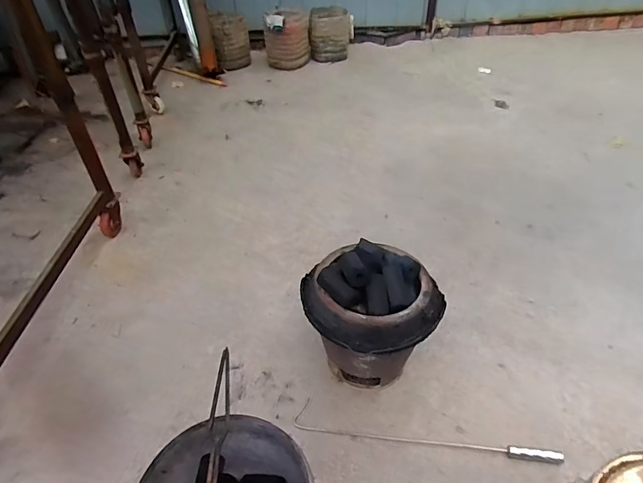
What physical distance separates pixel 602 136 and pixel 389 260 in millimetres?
1799

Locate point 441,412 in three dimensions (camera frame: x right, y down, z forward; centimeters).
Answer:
(27.3, 39.0, 92.5)

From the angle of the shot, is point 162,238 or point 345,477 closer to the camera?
point 345,477

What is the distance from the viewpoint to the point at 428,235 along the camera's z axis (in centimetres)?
146.1

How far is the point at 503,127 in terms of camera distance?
83.21 inches

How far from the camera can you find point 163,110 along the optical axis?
2.529m

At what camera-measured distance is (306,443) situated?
0.877 metres

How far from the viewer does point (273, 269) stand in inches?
50.90

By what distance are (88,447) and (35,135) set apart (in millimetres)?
2004

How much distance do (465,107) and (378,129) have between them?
562 millimetres

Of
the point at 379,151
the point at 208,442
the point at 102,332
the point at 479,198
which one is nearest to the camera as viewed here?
the point at 208,442

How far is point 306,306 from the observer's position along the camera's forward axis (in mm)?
874

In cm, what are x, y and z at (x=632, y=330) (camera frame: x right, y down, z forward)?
(87.5, 25.0, 114.1)

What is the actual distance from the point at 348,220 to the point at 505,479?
920 mm

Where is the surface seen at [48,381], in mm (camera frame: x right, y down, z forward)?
(-659, 337, 977)

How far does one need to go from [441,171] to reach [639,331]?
962 mm

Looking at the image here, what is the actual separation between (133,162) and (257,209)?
66.8 centimetres

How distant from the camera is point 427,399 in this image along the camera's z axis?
0.948 metres

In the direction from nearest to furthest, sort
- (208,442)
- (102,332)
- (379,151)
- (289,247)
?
(208,442) → (102,332) → (289,247) → (379,151)

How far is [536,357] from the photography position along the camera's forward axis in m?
1.042

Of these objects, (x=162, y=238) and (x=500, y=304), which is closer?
(x=500, y=304)

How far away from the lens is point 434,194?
5.533ft

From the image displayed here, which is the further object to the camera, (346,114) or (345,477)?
(346,114)
